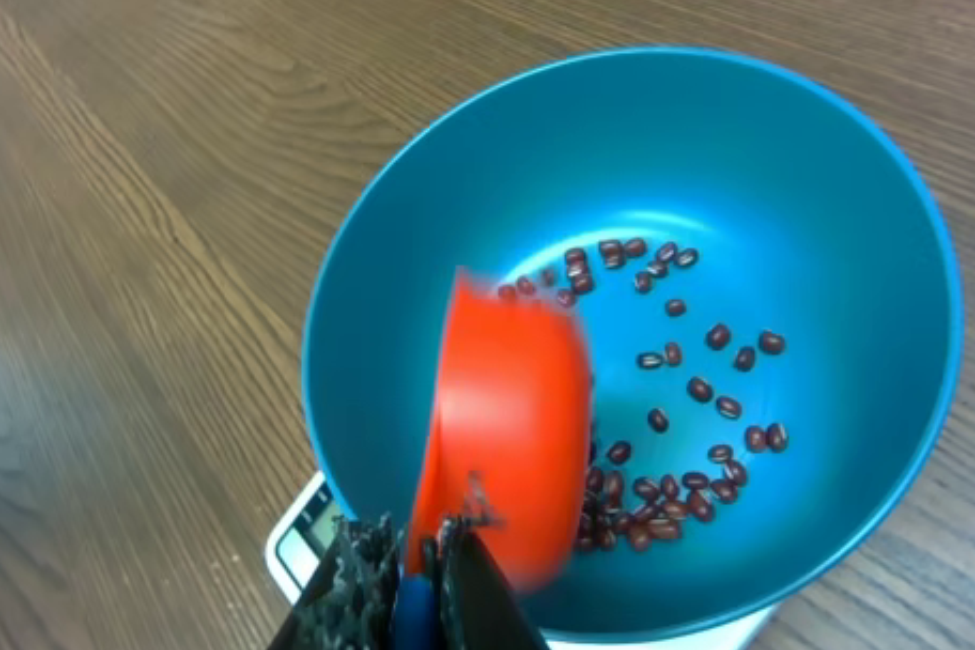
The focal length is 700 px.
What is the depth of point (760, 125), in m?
0.202
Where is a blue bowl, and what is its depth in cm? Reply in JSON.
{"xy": [683, 146], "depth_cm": 22.7}
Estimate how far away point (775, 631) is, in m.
0.218
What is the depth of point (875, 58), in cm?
29.3
